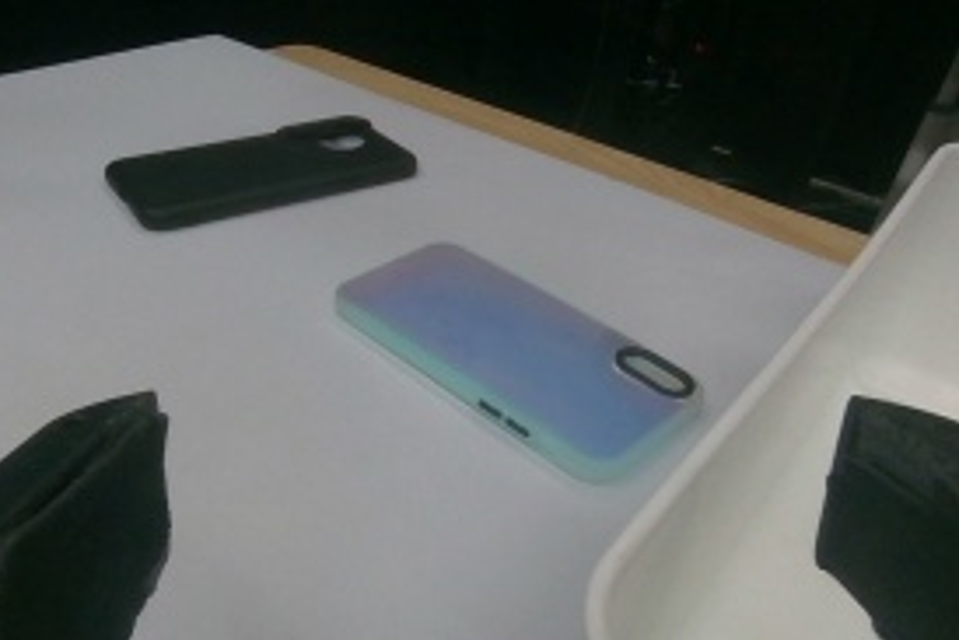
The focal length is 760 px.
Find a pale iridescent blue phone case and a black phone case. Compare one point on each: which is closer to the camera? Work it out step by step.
Pale iridescent blue phone case: pixel (516, 354), depth ≈ 30.0 cm
Black phone case: pixel (257, 169), depth ≈ 41.8 cm
Depths: 30.0 < 41.8
Closer to the camera: pale iridescent blue phone case
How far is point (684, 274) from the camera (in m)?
0.373
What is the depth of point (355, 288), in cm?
33.5
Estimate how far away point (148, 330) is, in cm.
31.2
